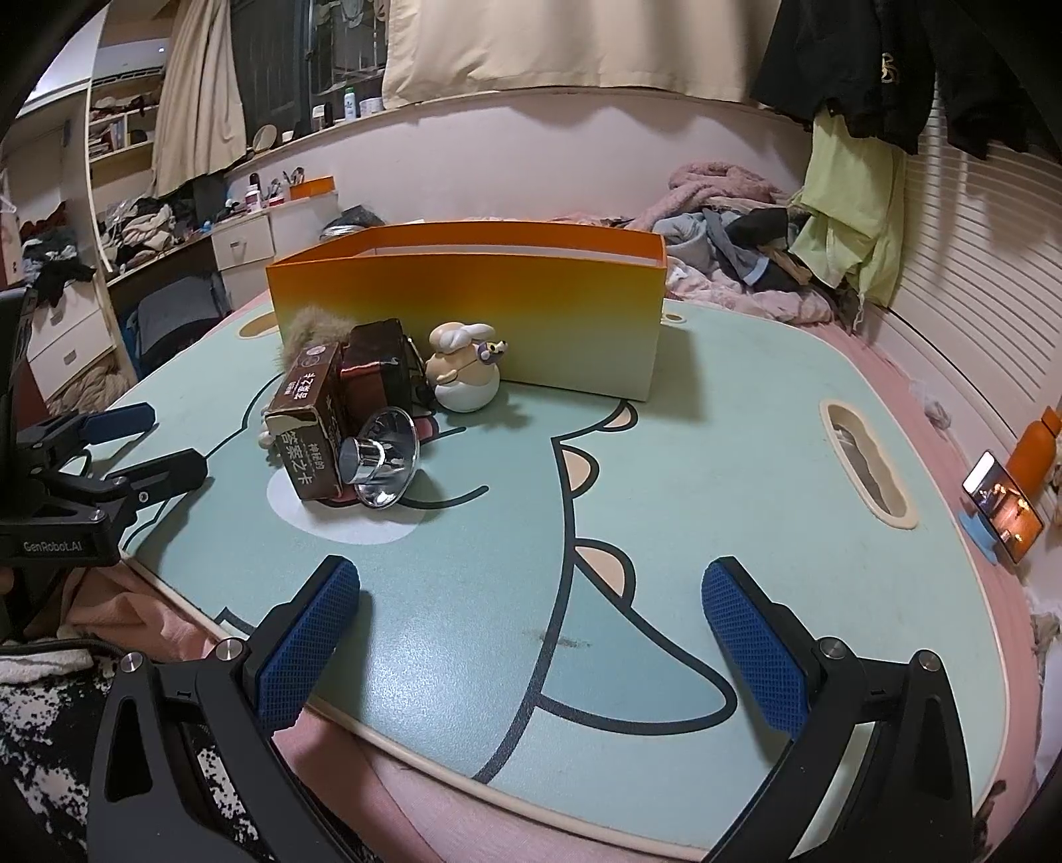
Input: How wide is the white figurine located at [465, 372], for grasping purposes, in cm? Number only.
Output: 3.4
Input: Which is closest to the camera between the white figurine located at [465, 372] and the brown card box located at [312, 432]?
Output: brown card box
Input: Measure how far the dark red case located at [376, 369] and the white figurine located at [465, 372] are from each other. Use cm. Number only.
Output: 4.0
